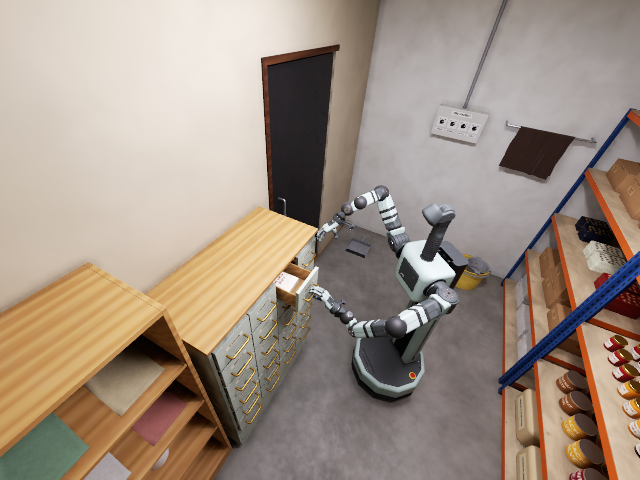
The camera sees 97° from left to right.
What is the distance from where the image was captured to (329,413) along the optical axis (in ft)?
6.52

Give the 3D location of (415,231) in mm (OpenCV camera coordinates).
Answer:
(1123, -100, 3317)

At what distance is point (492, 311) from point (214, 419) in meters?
2.62

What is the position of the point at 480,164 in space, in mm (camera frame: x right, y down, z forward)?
(1482, -697, 2605)

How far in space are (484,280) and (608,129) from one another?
164.5 cm

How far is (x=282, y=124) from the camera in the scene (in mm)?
1674

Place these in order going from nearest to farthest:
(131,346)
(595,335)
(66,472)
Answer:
(66,472), (131,346), (595,335)

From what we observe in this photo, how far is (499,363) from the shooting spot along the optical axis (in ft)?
7.76

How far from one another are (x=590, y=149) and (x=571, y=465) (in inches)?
85.11

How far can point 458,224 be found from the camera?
302.5 cm

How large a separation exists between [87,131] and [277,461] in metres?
1.99

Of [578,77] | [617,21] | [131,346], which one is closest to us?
[131,346]

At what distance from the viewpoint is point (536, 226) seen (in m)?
2.68

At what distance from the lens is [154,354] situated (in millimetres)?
1034

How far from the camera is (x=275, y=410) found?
197.9 cm

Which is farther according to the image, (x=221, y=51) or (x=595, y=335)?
(x=595, y=335)

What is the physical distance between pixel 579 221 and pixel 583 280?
28.03 inches

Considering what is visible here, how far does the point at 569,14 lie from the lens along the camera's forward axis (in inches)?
73.40

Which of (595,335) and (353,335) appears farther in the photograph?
(595,335)

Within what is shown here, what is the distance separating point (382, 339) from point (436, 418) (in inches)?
25.01

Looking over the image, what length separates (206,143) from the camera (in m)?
1.20

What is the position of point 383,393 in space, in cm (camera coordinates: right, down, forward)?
(44.0, 106.5, 195.6)

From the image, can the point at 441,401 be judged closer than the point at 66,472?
No
